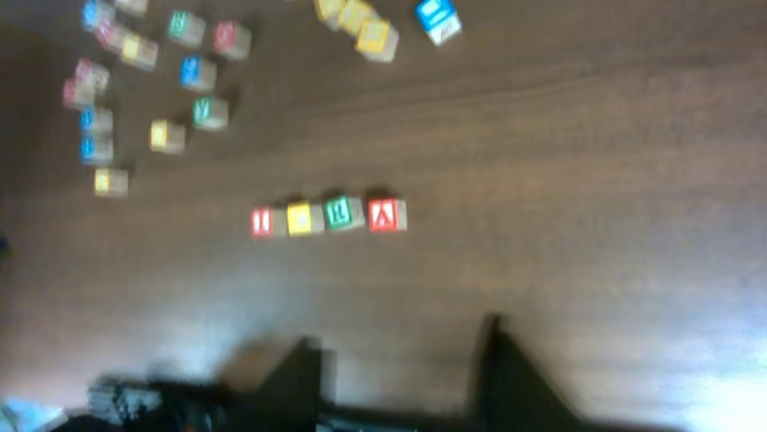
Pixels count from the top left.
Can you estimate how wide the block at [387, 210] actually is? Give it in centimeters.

3.7

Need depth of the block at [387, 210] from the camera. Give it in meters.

0.394

